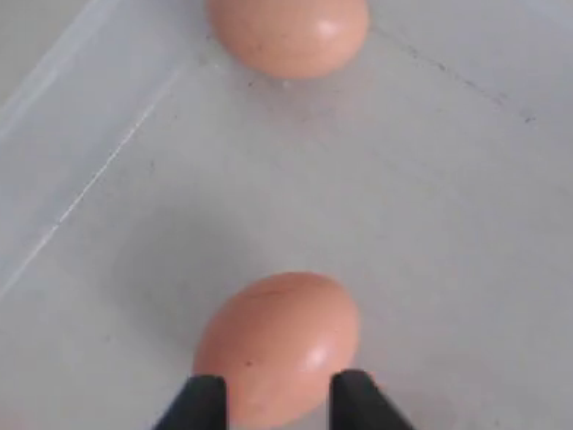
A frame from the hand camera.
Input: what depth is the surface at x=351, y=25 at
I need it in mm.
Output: 230 millimetres.
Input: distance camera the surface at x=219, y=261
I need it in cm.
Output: 25.8 centimetres.
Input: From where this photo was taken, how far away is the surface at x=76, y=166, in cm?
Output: 27.3 centimetres.
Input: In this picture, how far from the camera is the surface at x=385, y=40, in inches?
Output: 10.6 inches.
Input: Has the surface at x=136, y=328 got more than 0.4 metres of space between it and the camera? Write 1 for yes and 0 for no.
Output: 0
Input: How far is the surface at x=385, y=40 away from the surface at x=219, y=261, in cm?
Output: 10.2 centimetres.
